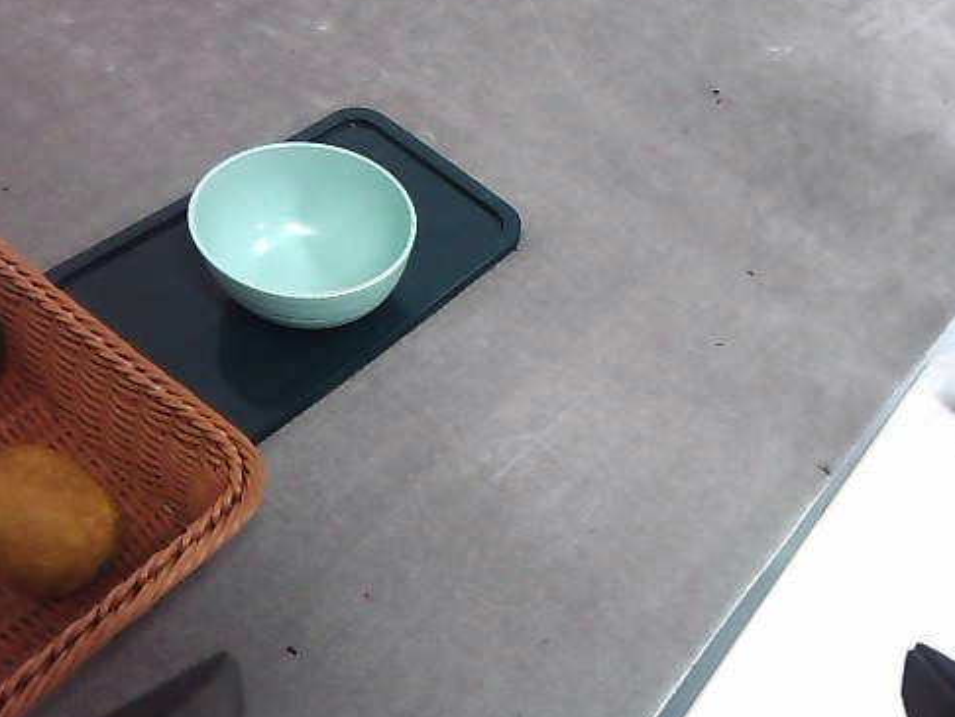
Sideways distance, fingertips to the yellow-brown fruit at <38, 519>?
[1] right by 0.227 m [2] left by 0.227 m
[2] left by 0.227 m
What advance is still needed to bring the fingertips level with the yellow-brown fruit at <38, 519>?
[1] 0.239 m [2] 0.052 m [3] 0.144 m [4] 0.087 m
[1] 0.239 m
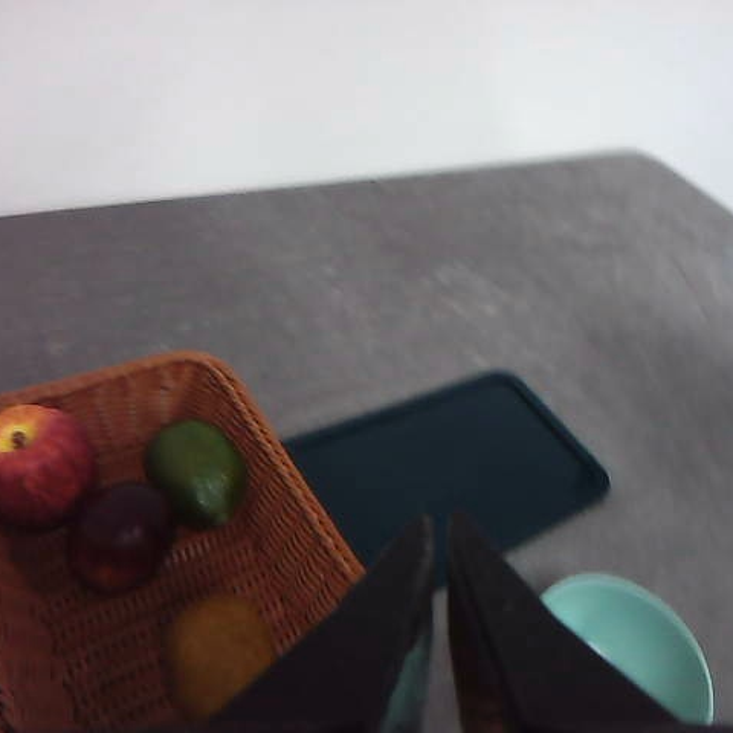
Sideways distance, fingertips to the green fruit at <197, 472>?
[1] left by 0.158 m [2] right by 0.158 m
[1] left by 0.158 m
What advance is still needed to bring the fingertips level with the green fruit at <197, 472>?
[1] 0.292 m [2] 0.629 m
[1] 0.292 m
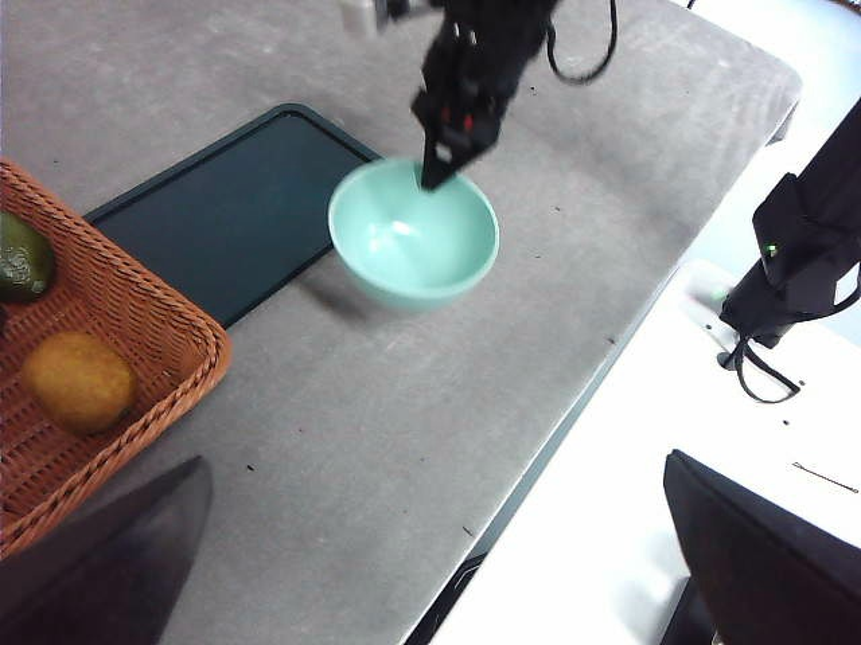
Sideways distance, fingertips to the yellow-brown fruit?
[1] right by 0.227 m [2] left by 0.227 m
[2] left by 0.227 m
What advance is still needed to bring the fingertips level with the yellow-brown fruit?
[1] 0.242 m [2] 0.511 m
[1] 0.242 m
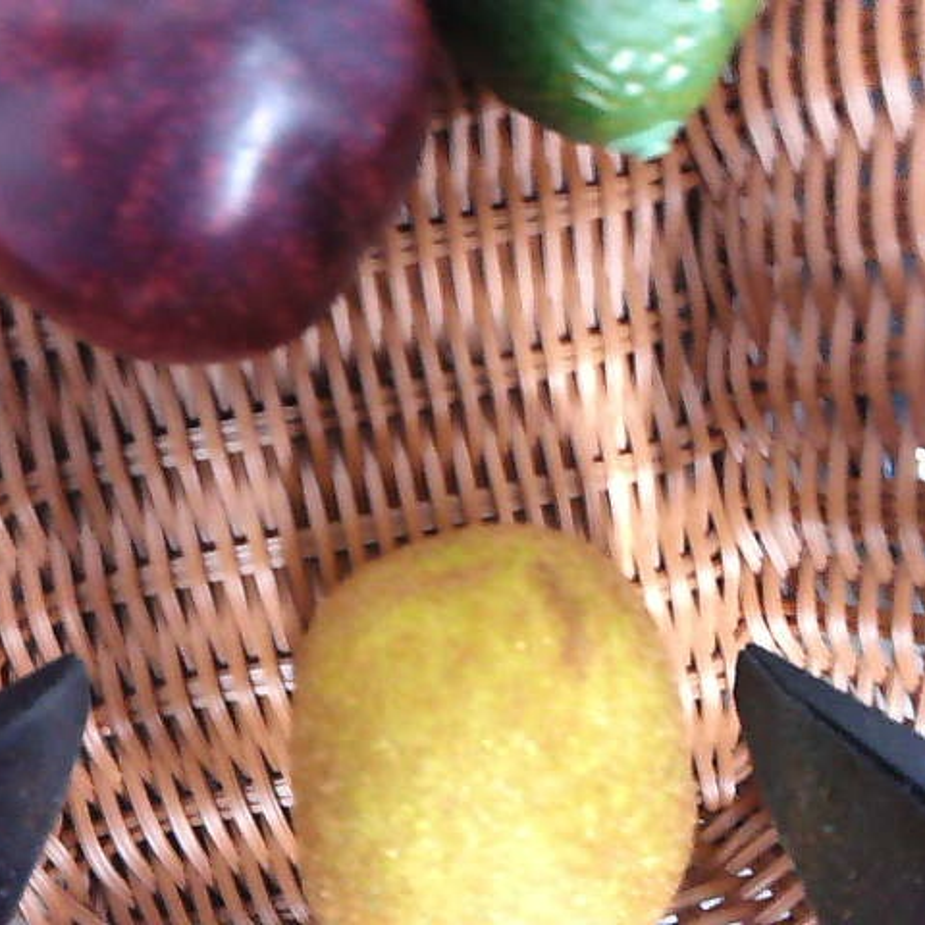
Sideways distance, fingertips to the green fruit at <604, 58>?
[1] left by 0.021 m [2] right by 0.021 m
[2] right by 0.021 m
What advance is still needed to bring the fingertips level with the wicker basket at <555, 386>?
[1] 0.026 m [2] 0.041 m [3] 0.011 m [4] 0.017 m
[2] 0.041 m
